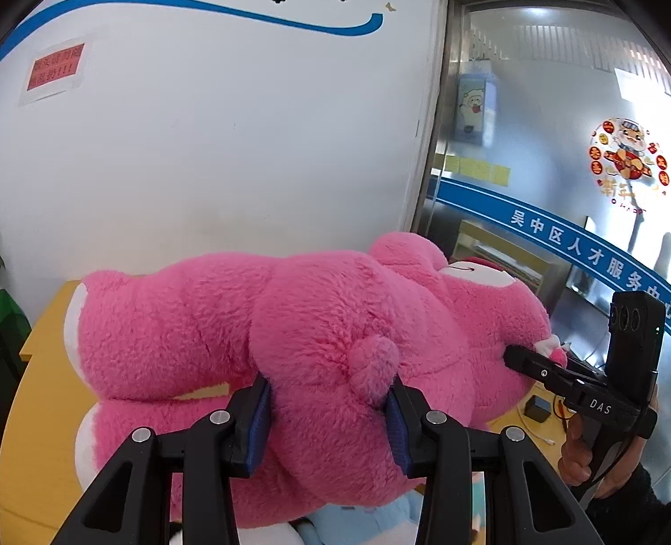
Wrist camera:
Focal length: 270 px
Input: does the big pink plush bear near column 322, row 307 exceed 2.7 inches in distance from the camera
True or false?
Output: True
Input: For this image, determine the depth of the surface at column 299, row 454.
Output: 4.0 inches
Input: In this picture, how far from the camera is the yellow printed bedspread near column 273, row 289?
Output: Yellow printed bedspread not visible
